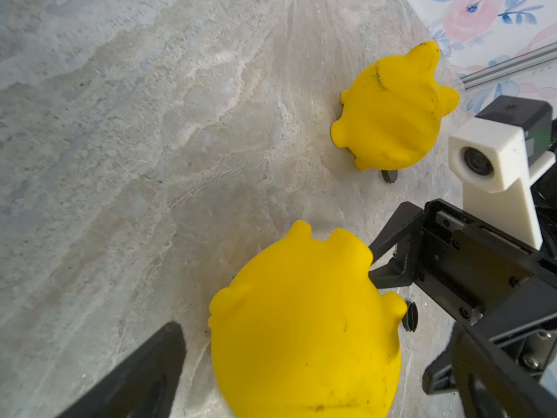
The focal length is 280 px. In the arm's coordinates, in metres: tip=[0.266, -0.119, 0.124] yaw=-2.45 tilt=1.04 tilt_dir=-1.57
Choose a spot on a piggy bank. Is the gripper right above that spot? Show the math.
Piggy bank: pixel (395, 101)
Going straight down, the gripper lands at: (183, 299)
Gap right in the image ≈ 0.139 m
Gap up in the image ≈ 0.149 m
Image right, in the arm's axes = (cos(yaw), sin(yaw)) = (cos(-2.45), sin(-2.45)) = (-0.770, -0.638)
Image up, in the arm's axes = (-sin(yaw), cos(yaw)) = (0.638, -0.770)
Move = gap right · image right + gap up · image up = 0.139 · (-0.770, -0.638) + 0.149 · (0.638, -0.770) = (-0.012, -0.203) m
Goal = tip + move = (0.266, -0.119) + (-0.012, -0.203) = (0.254, -0.322) m
Length of the move = √((-0.012)² + (-0.203)²) = 0.203 m
Lined up (within 0.02 m)? 0.203 ≥ 0.02, so no
